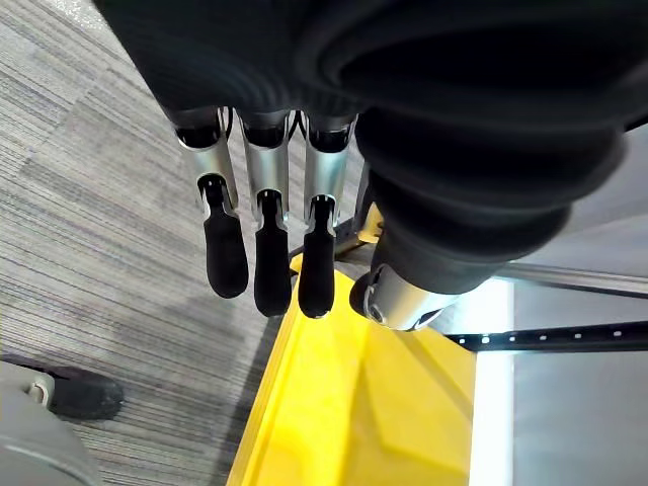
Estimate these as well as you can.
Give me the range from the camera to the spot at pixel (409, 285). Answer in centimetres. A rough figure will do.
Somewhere near 9 cm.
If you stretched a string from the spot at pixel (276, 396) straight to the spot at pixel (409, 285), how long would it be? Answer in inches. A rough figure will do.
~15 in
